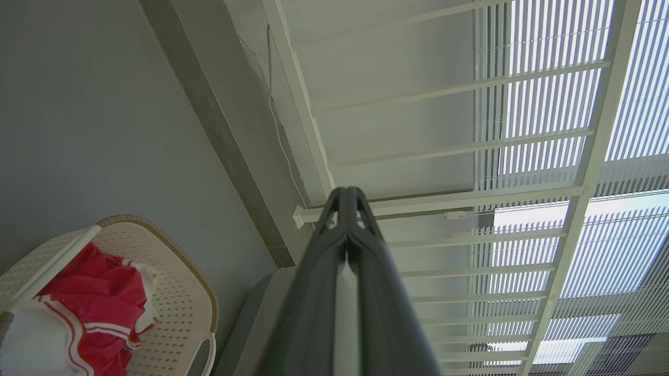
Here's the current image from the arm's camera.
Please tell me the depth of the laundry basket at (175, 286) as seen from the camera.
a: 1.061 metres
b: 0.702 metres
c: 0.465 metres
c
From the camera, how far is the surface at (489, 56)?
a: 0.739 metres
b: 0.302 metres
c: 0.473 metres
a
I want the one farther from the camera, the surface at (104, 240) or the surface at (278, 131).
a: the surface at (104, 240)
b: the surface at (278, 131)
b
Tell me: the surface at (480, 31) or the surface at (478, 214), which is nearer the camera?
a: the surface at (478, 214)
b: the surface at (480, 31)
b
